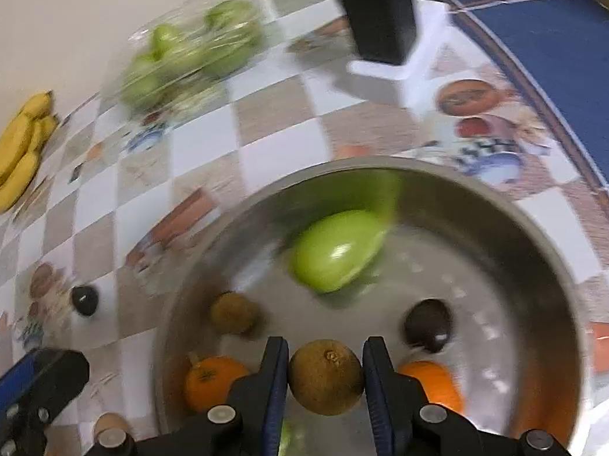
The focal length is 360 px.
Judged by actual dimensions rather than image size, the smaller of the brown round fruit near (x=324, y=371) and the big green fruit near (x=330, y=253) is the brown round fruit.
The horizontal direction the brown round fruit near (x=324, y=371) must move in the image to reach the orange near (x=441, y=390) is right.
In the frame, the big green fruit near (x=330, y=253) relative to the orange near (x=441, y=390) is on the left.
